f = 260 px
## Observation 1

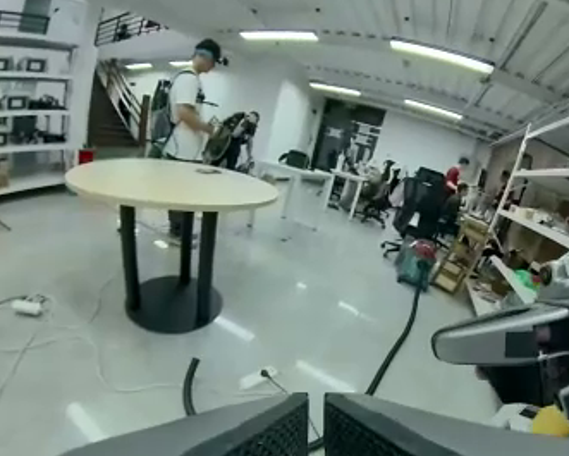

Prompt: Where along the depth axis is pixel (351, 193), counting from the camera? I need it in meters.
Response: 5.09 m.

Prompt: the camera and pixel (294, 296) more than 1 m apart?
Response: Yes.

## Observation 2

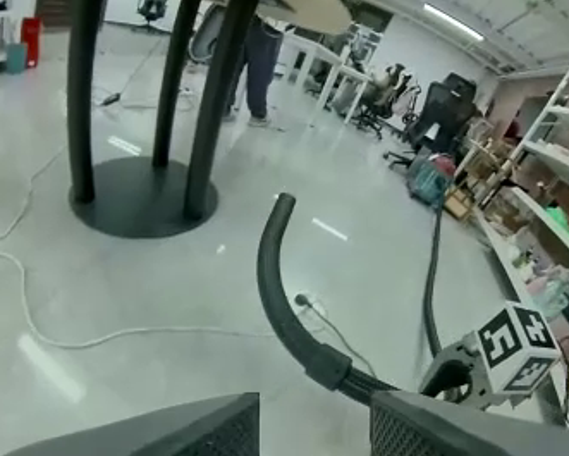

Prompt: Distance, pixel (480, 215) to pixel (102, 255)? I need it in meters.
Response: 2.94 m.

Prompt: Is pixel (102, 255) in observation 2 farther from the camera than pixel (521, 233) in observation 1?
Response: No.

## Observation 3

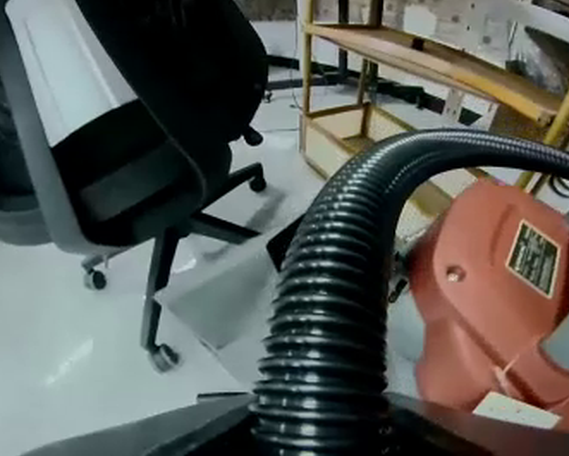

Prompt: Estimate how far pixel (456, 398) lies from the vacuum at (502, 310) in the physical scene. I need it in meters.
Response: 0.07 m.

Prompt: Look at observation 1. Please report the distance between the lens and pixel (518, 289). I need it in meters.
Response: 1.35 m.

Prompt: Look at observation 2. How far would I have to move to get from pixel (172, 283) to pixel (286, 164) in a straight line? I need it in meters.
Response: 1.20 m.

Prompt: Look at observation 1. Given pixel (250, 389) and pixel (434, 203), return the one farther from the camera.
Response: Pixel (434, 203).

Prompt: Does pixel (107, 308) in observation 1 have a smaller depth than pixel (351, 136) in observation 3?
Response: No.

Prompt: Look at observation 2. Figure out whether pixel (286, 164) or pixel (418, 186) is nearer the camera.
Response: Pixel (286, 164).

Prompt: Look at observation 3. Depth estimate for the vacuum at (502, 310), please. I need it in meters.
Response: 0.12 m.

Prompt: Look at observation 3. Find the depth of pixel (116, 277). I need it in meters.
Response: 0.76 m.

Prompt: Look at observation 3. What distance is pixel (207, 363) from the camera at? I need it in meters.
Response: 0.55 m.

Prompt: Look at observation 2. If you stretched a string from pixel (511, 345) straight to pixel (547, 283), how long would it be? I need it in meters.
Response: 1.65 m.

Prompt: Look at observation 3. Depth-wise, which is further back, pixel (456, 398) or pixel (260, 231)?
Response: Pixel (260, 231).

